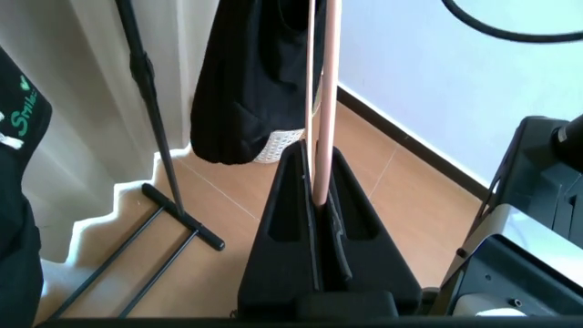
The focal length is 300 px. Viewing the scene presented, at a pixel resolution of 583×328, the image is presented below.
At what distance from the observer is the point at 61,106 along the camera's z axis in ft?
2.130

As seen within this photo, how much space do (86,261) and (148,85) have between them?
84.6 cm

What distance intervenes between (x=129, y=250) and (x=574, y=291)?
1175mm

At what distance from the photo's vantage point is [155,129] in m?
0.611

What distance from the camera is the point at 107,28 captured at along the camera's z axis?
60.1 cm

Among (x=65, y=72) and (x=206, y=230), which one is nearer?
(x=65, y=72)

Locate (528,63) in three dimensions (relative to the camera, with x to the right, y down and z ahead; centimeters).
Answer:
(84.5, -35.8, 103.1)

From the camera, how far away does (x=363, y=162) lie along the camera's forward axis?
1.515 m

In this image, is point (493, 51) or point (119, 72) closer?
point (119, 72)

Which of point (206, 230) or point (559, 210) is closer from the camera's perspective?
point (559, 210)

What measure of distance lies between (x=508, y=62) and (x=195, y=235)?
4.373ft

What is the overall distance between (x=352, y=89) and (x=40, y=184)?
4.510 feet

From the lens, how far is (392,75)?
4.572ft

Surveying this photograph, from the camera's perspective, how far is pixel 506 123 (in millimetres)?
1227

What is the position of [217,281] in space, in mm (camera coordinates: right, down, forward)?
(-266, 430, 1086)

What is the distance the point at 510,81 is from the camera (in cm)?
110.9

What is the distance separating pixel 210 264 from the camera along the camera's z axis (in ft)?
3.638

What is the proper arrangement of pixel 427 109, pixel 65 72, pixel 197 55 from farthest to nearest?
pixel 427 109, pixel 197 55, pixel 65 72

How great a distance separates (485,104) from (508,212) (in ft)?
3.492

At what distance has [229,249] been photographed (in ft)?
3.780

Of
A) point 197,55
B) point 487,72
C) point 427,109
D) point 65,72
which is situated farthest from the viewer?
point 427,109

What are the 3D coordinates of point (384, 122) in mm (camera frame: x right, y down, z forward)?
(514, -227, 1589)

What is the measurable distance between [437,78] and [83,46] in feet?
4.151
